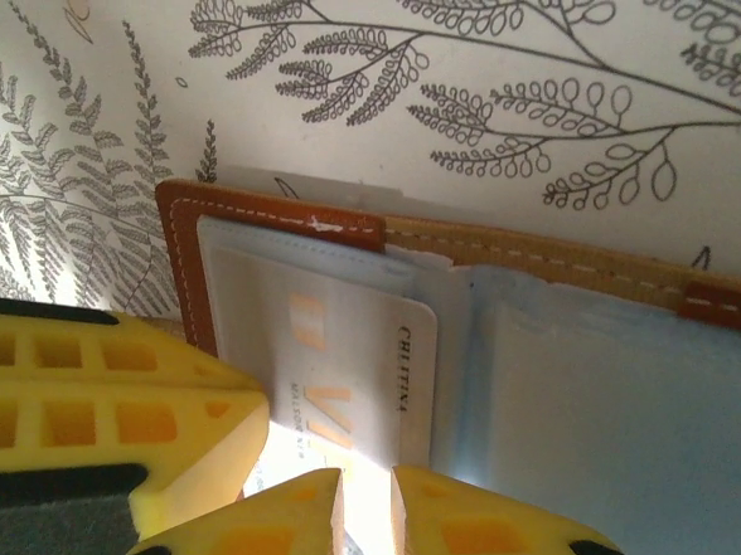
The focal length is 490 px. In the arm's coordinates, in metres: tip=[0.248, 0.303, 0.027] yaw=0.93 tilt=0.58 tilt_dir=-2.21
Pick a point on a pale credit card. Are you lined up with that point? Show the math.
Pale credit card: at (339, 351)
Spot straight below the gripper: (383, 469)
Offset right in the picture ≈ -0.010 m
Offset up in the picture ≈ 0.024 m
Picture right, in the arm's axes = (cos(yaw), sin(yaw)) = (cos(0.93), sin(0.93)) = (0.598, 0.802)
Picture up, in the arm's axes = (-sin(yaw), cos(yaw)) = (-0.802, 0.598)
Move = offset right × picture right + offset up × picture up = -0.010 × (0.598, 0.802) + 0.024 × (-0.802, 0.598) = (-0.025, 0.006) m
Target = tip + move = (0.248, 0.303) + (-0.025, 0.006) = (0.223, 0.309) m
Length of the move = √((-0.025)² + 0.006²) = 0.026 m
Lined up (within 0.02 m)? 0.026 ≥ 0.02, so no
